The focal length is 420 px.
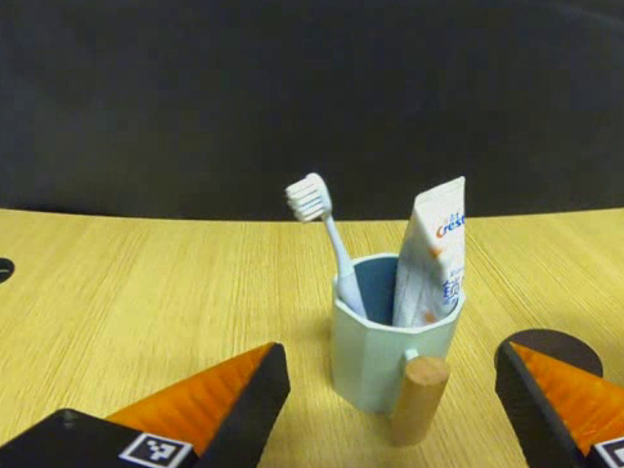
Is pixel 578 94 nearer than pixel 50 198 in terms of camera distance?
Yes

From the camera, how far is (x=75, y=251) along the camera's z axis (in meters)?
0.421

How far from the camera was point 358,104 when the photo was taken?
1.297 feet

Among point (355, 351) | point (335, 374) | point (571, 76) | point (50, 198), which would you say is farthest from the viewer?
point (50, 198)

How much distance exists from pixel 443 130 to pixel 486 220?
16.3 cm

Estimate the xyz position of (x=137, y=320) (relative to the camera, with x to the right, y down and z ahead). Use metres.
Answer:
(-0.159, 0.092, 0.342)

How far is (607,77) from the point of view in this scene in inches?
14.08

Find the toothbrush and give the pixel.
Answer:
(330, 239)

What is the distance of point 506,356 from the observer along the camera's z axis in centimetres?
13.2

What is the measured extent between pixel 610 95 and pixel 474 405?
42.8cm

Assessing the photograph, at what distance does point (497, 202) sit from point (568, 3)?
297 mm

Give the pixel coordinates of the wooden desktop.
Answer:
(76, 304)

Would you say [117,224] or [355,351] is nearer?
[355,351]

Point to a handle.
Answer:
(417, 397)

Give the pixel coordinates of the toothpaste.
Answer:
(432, 256)

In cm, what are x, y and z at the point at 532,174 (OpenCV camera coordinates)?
(27.7, -8.0, 46.1)

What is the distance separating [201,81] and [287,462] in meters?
0.377

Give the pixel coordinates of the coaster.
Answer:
(560, 346)

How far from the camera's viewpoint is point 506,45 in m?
0.346

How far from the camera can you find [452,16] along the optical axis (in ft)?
1.073

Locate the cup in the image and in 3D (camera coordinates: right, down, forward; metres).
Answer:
(385,347), at (0.038, 0.074, 0.221)

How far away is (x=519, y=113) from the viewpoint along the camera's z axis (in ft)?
1.324

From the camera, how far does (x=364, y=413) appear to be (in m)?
0.270
